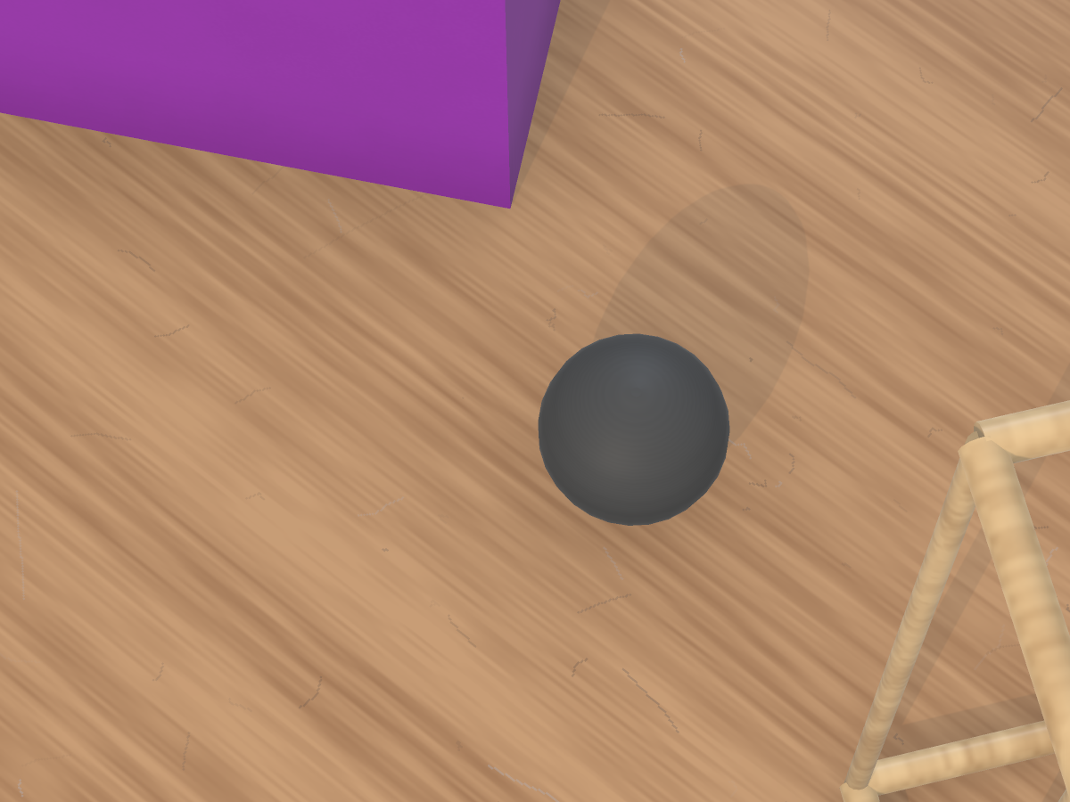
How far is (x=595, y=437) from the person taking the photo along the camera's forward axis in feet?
1.917

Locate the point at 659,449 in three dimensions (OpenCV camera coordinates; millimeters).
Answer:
(25, 10, 583)

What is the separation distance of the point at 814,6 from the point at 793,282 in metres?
0.070

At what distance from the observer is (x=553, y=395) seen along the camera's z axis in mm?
595

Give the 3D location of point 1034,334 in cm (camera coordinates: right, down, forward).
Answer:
(10.9, -1.4, 63.2)

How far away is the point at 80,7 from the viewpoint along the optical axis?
0.601 meters

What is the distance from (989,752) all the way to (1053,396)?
0.084m

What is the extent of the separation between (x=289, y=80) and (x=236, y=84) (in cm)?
1.3

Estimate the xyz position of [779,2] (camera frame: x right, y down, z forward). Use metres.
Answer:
(0.056, -0.091, 0.665)

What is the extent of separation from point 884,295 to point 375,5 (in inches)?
5.37

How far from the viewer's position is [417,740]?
59.7cm

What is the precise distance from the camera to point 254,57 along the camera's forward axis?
605mm

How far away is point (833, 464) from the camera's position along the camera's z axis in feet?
2.036

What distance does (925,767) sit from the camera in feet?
1.924

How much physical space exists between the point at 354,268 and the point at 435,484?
0.178ft

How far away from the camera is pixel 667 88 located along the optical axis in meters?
0.656

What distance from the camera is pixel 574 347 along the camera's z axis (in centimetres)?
63.2

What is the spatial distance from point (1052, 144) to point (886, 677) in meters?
0.178
